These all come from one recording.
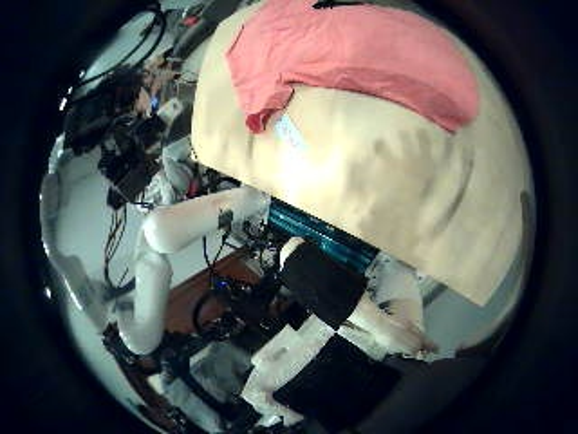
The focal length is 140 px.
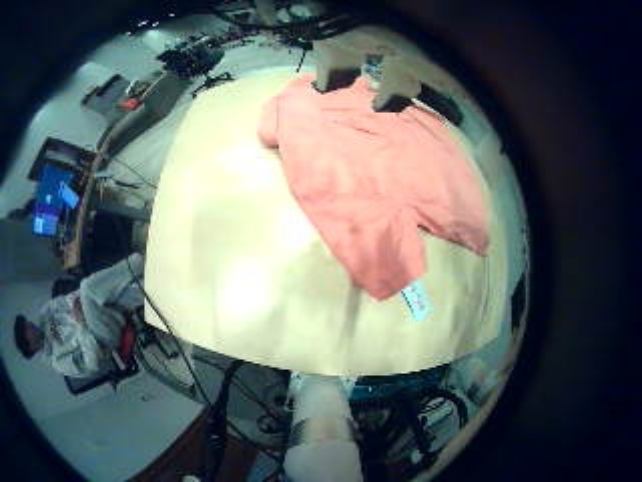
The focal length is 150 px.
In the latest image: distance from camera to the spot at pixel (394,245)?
~0.159 meters.
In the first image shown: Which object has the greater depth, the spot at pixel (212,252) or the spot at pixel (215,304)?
The spot at pixel (212,252).
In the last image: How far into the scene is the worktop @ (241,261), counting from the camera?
~0.248 meters.
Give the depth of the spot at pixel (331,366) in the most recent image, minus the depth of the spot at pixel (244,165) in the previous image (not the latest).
-0.161 meters.
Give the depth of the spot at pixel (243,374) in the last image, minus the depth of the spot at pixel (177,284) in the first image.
-0.735 meters.
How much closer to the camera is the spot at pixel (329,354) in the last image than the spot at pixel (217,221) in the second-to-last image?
0.097 meters.
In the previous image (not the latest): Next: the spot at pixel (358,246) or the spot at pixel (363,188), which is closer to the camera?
The spot at pixel (363,188).
